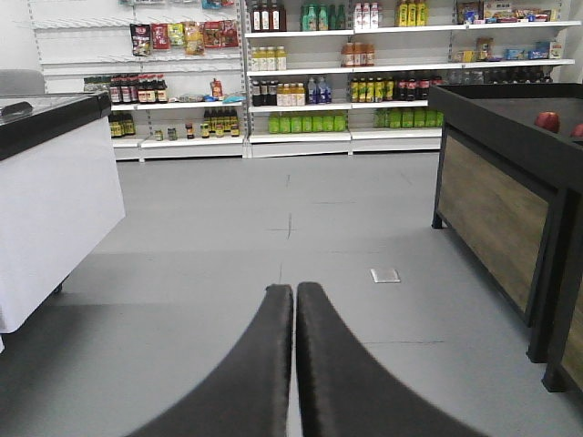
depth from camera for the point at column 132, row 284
205.3 cm
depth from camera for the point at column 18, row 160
121.5 cm
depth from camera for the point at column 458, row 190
208.8 cm
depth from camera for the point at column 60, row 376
151.3 cm
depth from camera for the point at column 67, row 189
147.2 cm
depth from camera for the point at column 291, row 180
337.3 cm
